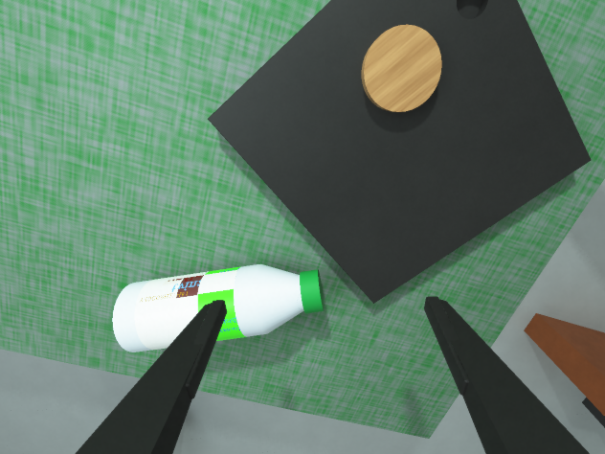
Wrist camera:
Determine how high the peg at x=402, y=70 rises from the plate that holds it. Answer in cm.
1.0
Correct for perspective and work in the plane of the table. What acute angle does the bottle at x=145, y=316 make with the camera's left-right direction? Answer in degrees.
10
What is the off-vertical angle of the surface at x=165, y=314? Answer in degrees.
60
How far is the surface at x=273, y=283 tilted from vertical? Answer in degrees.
28
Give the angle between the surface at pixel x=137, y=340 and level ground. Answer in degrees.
7
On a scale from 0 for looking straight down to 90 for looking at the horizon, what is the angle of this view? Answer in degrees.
22
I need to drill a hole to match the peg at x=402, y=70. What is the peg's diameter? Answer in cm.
4.3
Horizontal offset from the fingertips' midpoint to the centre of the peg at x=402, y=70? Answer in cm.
10.9
